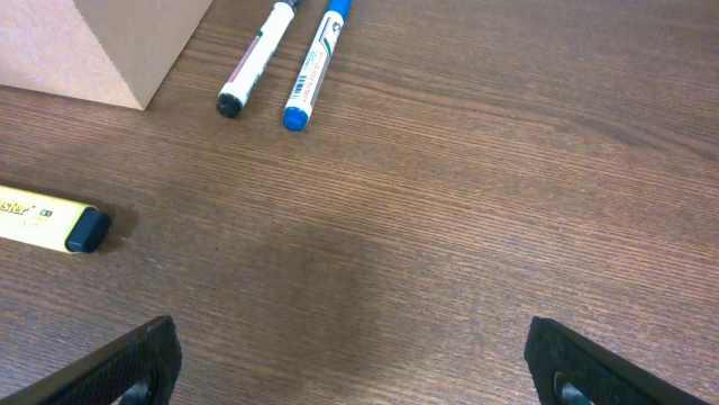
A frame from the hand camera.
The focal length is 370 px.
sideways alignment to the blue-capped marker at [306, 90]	32 mm to the left
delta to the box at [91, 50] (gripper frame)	139 mm to the left, then 65 mm up, then 131 mm forward
